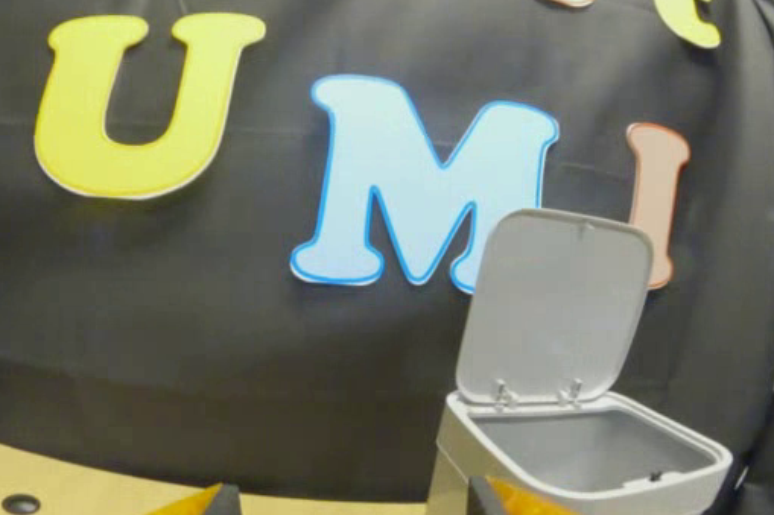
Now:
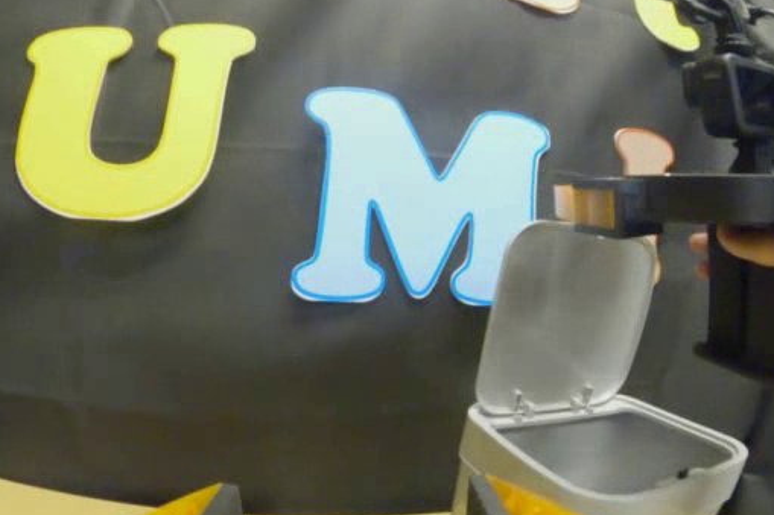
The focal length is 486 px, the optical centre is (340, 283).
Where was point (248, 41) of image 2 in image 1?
[259, 30]
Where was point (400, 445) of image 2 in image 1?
[391, 431]
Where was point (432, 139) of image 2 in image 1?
[437, 127]
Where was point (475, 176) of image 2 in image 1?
[479, 166]
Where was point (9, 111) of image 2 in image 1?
[30, 94]
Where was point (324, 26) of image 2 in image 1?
[335, 16]
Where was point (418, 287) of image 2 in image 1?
[417, 273]
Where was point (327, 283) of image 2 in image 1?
[326, 265]
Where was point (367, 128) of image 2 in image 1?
[372, 115]
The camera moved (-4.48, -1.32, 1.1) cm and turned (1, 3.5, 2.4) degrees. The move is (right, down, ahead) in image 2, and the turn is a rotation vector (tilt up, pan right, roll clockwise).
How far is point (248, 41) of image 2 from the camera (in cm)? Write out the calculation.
Match in image 1: (259, 30)
Lens distortion: too large to triangulate
Estimated depth ≈ 63.1 cm
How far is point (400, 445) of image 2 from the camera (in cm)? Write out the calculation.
Match in image 1: (391, 431)
Lens distortion: too large to triangulate
Estimated depth ≈ 72.7 cm
